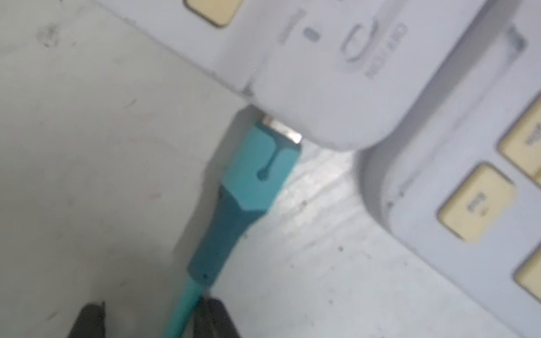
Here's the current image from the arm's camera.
Give the 3D distance separating the plug at (254, 177) and the surface at (162, 257).
(A) 2.5 centimetres
(B) 1.2 centimetres
A
Give the 3D distance separating the wireless keyboard at (343, 73) and the surface at (431, 203).
(A) 4.4 centimetres
(B) 3.1 centimetres
B
Give the 3D distance separating the surface at (100, 184) and the surface at (509, 305).
(A) 30.6 centimetres
(B) 13.2 centimetres
(C) 8.7 centimetres
(D) 20.1 centimetres
C
